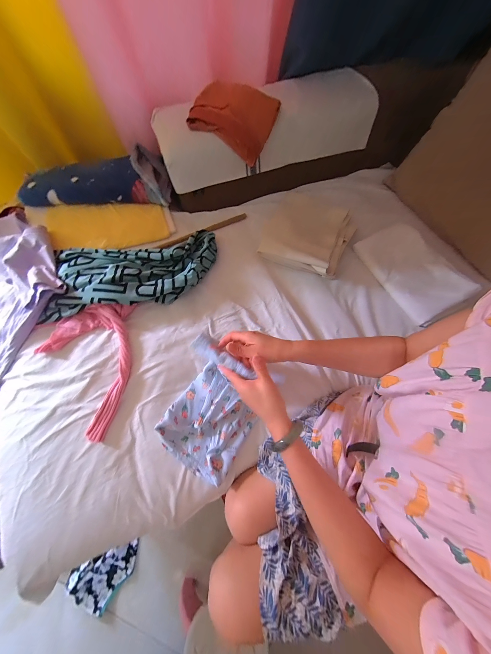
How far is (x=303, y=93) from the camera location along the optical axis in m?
0.746

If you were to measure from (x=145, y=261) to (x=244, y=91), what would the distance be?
57.1cm

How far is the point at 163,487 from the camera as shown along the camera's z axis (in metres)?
0.449

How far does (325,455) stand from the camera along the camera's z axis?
0.441m

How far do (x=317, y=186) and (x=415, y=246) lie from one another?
16.24 inches

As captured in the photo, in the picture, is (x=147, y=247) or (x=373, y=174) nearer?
(x=147, y=247)

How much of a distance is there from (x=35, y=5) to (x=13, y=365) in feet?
2.686

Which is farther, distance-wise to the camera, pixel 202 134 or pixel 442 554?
pixel 202 134

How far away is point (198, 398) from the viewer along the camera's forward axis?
506 millimetres

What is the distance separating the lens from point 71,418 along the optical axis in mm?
471

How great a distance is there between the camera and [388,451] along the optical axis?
0.346 m

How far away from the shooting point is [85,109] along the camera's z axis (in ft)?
2.087

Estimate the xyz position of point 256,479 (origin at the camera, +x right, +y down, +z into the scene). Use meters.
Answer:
(0.024, 0.332, 0.455)

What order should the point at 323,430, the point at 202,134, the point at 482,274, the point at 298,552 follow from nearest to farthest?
1. the point at 298,552
2. the point at 323,430
3. the point at 202,134
4. the point at 482,274

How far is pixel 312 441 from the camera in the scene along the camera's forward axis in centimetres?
46.4

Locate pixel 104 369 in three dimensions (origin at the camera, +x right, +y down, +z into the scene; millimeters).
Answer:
(-344, 103, 510)

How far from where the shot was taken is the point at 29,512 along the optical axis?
1.354 ft

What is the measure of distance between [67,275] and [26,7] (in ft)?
1.929

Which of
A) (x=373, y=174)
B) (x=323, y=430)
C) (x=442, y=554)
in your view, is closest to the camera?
(x=442, y=554)

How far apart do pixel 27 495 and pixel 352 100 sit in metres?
1.492

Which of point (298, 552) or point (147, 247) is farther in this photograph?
point (147, 247)

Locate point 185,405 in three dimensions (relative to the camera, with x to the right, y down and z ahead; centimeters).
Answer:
(-14.3, 18.9, 50.1)

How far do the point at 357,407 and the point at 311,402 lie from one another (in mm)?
104
